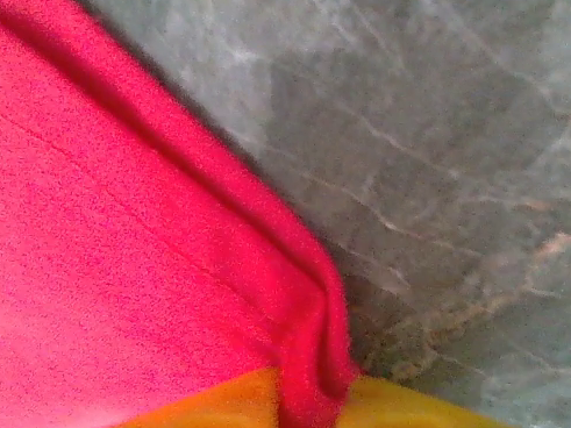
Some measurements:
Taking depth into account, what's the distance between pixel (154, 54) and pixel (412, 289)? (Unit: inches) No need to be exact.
2
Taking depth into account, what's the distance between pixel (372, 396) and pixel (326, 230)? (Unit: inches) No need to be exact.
1
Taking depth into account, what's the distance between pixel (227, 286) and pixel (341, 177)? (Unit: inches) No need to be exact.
1
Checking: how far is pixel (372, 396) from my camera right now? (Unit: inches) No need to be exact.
3
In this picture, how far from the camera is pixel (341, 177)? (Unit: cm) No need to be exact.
7
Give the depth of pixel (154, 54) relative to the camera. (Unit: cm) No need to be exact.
6
